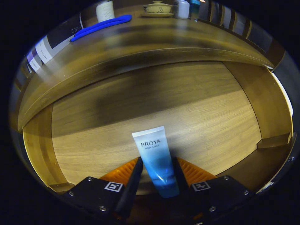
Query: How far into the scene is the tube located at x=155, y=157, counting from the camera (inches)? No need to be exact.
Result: approx. 5 in
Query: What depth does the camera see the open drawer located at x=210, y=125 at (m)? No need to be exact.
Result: approx. 0.15 m
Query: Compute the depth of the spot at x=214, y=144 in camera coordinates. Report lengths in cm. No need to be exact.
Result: approx. 13 cm
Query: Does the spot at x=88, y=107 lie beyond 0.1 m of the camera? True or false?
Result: true
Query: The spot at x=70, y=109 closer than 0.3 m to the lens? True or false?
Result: true
